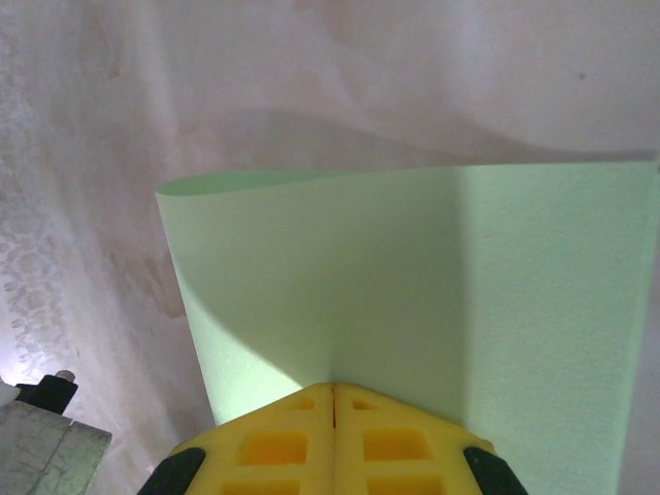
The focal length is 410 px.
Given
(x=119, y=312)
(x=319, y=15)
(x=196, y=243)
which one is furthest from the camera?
(x=119, y=312)

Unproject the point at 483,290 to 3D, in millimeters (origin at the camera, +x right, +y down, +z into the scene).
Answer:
(24, 6, 65)

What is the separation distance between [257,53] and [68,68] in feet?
0.410

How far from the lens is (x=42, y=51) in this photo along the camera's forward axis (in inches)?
7.21

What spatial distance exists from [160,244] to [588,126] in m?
0.130

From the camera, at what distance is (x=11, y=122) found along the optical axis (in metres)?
0.246

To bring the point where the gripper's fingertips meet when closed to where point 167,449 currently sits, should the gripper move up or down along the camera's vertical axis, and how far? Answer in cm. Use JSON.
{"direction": "down", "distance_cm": 5.2}

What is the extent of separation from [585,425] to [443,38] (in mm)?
62

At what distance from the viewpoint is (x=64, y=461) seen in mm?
83

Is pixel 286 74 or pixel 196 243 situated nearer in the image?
pixel 286 74

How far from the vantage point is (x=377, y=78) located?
71 mm

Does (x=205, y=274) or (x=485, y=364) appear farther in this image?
(x=205, y=274)

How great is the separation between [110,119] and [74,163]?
51mm

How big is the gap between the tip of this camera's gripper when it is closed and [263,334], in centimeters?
2.4

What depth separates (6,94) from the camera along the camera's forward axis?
0.241m

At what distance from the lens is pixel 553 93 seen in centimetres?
5.4

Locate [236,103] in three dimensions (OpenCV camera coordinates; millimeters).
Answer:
(-23, -36, 98)

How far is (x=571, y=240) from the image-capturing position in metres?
0.055

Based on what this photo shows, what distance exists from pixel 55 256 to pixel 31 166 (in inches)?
2.13

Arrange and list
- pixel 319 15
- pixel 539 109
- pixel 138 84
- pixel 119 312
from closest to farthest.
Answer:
pixel 539 109
pixel 319 15
pixel 138 84
pixel 119 312

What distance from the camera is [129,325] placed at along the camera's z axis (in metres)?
0.178

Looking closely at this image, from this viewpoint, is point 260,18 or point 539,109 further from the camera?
point 260,18

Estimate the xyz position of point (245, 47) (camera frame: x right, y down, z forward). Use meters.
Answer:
(-0.019, -0.047, 0.092)

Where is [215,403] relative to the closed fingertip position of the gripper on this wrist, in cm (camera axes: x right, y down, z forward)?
(-3.8, 1.4, 3.8)

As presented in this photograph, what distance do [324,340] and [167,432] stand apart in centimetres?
12.3

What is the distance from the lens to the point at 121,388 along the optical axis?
0.205 m

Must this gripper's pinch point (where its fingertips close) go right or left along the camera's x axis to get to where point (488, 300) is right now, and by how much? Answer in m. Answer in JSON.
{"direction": "right", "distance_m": 0.025}
